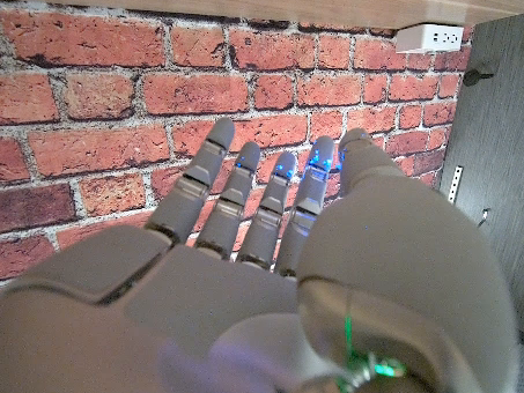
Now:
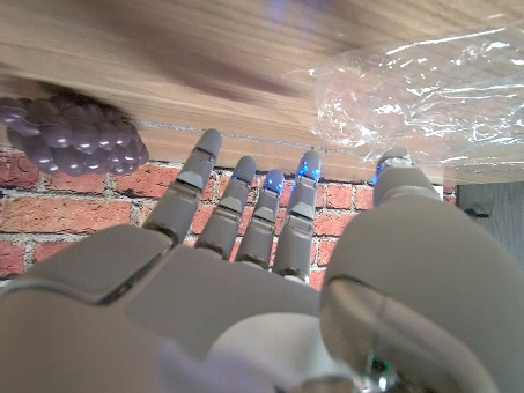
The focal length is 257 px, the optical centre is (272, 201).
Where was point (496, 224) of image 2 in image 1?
[500, 84]
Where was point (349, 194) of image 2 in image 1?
[347, 48]
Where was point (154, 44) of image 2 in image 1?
out of view
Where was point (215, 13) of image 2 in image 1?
out of view
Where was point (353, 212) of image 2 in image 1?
[351, 72]
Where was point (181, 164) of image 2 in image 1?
[105, 10]
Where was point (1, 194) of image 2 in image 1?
out of view
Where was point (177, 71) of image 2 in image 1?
out of view
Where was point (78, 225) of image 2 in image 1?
out of view
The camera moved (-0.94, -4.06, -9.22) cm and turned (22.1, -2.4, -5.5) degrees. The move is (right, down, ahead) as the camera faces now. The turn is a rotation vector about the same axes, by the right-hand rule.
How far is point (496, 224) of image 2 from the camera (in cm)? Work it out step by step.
Same point in image 1: (500, 84)
Lens distortion: small, but non-square pixels can throw off triangulation
Estimated depth ≈ 166.0 cm
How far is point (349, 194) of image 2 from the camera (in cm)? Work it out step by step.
Same point in image 1: (347, 48)
Lens distortion: small, but non-square pixels can throw off triangulation
Estimated depth ≈ 71.0 cm
